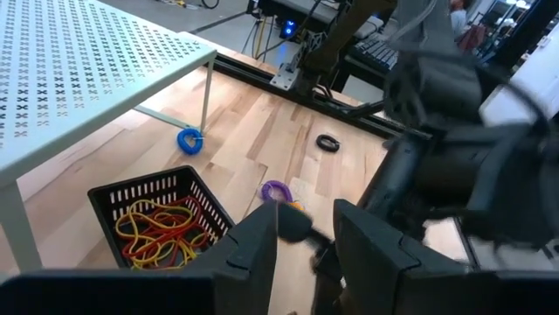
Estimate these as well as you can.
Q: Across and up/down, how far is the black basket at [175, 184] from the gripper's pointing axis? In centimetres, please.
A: Move 14.1 cm left and 9.1 cm down.
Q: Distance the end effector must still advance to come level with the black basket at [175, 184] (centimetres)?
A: 21.9 cm ahead.
